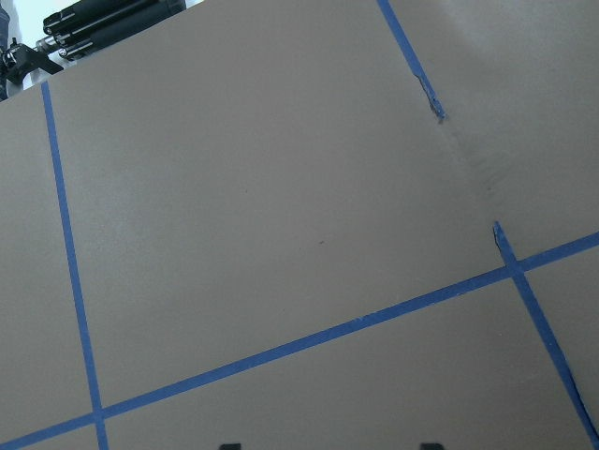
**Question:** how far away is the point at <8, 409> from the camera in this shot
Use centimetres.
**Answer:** 44.7

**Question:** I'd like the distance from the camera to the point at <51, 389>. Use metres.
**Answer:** 0.440

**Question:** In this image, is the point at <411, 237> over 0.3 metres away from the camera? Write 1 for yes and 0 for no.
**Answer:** 1

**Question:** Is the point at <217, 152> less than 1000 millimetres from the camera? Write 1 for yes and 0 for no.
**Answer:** 1

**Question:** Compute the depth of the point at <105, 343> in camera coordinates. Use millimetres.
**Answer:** 437

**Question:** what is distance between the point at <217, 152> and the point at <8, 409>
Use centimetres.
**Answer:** 34.2

